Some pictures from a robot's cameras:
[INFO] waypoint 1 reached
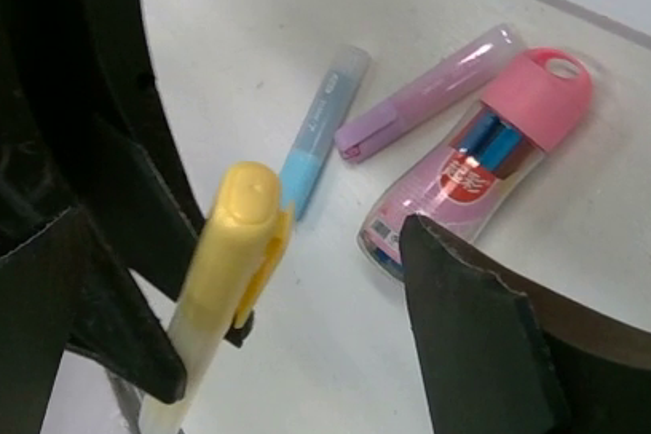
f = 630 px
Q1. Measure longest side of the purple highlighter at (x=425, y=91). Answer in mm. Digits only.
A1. 117

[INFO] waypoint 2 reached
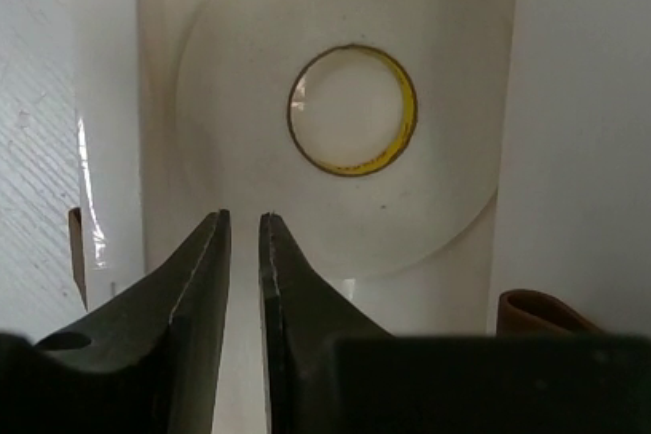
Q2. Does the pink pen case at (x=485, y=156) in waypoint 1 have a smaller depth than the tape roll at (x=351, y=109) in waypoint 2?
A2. No.

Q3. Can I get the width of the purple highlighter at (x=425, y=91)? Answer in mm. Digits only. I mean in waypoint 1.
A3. 23

